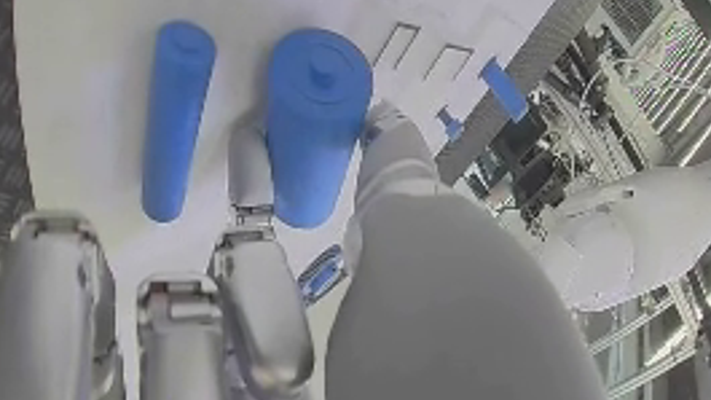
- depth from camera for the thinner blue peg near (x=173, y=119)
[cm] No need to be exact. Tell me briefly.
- The depth of the thinner blue peg near (x=173, y=119) is 9 centimetres.
